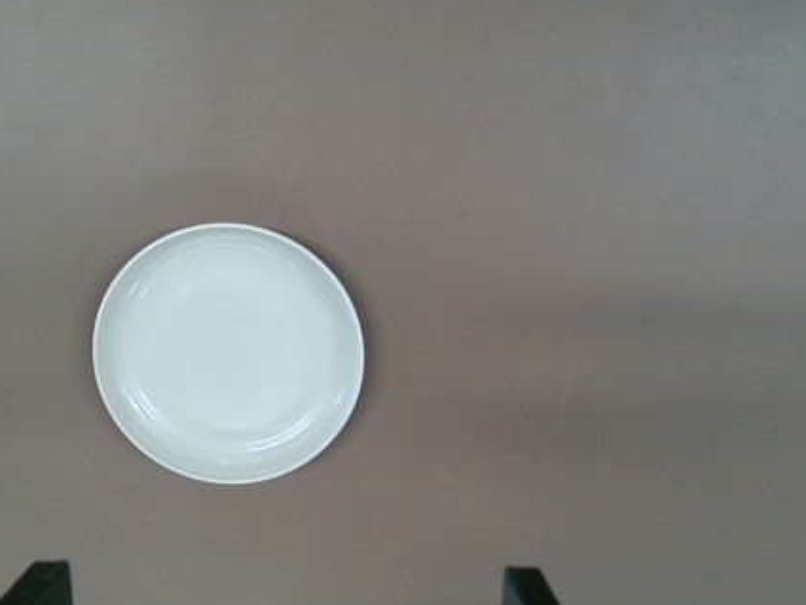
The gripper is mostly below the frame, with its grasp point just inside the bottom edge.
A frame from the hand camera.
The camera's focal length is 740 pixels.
The approach-axis offset between the TCP and the plate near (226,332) is 39.7 centimetres.
To reach the plate, the hand has to go left.
